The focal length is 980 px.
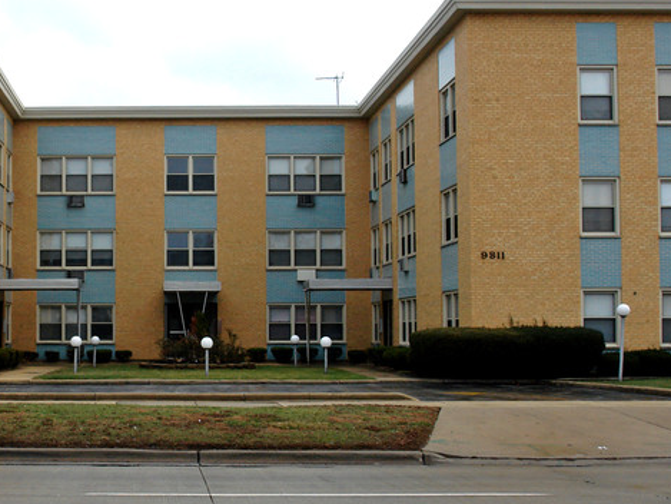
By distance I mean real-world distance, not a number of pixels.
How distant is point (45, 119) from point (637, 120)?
22603 mm

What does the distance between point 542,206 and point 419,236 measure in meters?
5.42

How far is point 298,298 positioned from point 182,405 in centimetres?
2284

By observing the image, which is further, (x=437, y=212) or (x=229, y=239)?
(x=229, y=239)

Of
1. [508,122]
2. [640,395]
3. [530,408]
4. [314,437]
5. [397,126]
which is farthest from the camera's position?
[397,126]

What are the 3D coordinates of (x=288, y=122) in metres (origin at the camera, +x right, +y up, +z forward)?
(-2.02, 5.38, 41.35)

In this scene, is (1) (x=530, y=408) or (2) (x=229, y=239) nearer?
(1) (x=530, y=408)

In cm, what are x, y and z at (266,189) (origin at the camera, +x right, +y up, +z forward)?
(-289, 259, 4115)

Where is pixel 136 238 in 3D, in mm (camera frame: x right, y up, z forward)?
(-8195, 577, 40051)

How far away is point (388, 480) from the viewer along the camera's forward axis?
11.4 meters

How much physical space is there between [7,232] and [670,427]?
93.7ft

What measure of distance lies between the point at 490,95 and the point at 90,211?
58.8 feet

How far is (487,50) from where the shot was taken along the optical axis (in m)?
29.6

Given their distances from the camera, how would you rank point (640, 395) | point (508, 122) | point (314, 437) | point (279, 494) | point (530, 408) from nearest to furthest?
point (279, 494) → point (314, 437) → point (530, 408) → point (640, 395) → point (508, 122)

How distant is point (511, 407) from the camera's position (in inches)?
738

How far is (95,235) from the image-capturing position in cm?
3999

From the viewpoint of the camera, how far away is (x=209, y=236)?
40.7 metres

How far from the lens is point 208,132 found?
40811 millimetres

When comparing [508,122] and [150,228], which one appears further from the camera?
[150,228]

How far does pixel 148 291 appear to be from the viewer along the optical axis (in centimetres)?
3999

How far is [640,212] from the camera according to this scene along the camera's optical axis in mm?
30606

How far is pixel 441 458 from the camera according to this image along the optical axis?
13223 mm

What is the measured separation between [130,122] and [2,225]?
280 inches
